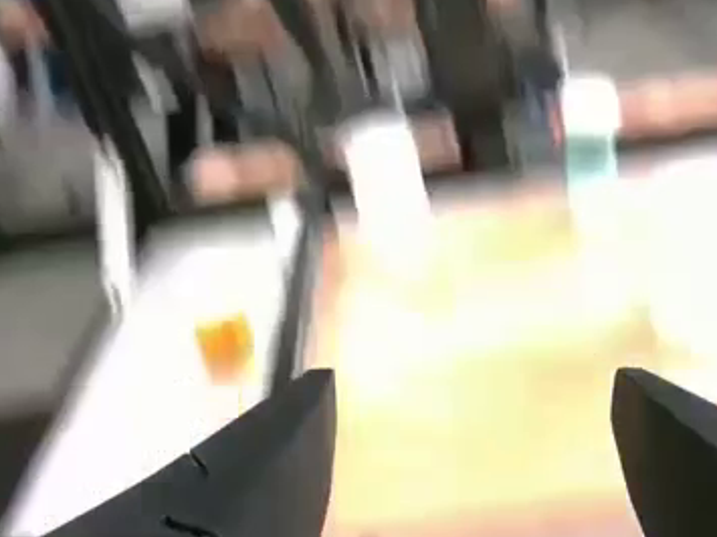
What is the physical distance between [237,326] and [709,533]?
462mm

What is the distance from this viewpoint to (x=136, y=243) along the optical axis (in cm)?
71.7

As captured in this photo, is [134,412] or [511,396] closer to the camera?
[511,396]

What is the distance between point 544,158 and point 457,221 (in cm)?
37.6

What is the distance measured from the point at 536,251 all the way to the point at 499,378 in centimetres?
8.6

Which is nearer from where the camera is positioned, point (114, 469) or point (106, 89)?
point (114, 469)

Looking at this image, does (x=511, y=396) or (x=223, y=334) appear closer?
(x=511, y=396)

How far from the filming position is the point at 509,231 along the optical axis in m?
0.32

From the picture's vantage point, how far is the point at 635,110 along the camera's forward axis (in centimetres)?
73.7

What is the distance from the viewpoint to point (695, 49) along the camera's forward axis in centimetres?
308.6

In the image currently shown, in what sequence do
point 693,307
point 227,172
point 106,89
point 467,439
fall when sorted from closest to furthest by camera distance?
point 467,439 < point 693,307 < point 106,89 < point 227,172

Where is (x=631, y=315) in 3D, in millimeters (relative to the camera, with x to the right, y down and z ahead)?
(110, 19, 252)

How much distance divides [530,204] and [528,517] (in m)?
0.18

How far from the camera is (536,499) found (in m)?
0.20

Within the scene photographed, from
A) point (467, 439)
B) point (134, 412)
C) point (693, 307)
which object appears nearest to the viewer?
point (467, 439)

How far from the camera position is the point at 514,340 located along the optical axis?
10.05 inches

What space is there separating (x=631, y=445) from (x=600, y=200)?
24.7 centimetres

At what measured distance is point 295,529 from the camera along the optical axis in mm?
83

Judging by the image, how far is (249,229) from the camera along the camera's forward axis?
69.8cm

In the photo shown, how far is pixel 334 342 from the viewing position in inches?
10.94

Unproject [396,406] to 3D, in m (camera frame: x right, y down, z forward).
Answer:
(0.015, 0.051, 0.239)

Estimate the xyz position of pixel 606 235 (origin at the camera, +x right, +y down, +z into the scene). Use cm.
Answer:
(11.9, -1.6, 30.2)

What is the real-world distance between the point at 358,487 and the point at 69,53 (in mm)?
561
